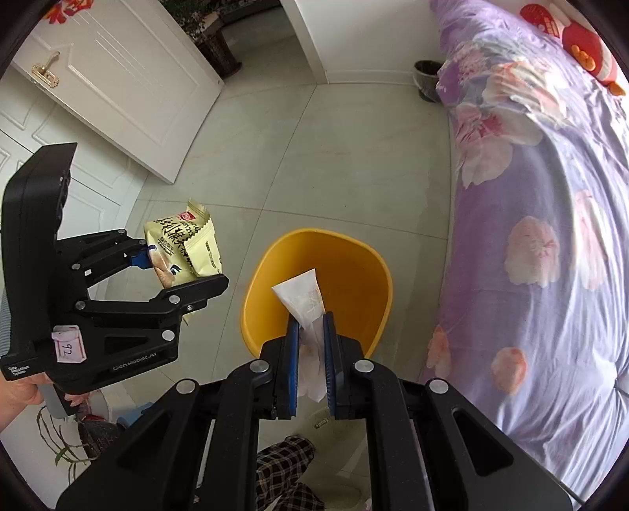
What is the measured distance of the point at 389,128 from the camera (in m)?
0.84

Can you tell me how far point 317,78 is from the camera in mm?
999

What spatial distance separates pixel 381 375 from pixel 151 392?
1.25 metres

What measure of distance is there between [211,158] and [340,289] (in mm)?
1012

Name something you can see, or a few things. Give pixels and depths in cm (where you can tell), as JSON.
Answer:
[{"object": "crumpled white tissue", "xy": [303, 295], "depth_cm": 11.9}, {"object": "bin", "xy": [354, 260]}, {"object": "white door", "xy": [118, 75]}]

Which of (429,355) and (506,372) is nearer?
(506,372)

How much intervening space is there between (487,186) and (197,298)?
0.33 m

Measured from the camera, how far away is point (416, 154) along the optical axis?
0.77 m

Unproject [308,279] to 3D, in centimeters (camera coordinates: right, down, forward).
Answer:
(-0.3, 1.0, 12.6)

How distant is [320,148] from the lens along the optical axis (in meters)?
0.90

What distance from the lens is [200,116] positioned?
1.21 metres

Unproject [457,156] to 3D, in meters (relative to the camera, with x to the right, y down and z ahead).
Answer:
(0.247, -0.178, 0.338)

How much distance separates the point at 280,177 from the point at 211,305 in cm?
56.3

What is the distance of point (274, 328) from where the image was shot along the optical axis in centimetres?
43.8

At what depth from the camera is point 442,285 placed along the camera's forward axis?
0.63m

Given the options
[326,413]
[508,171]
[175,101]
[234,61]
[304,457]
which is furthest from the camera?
[234,61]

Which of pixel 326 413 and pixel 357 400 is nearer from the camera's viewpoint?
pixel 357 400

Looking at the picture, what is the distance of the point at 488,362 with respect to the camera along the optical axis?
0.564ft
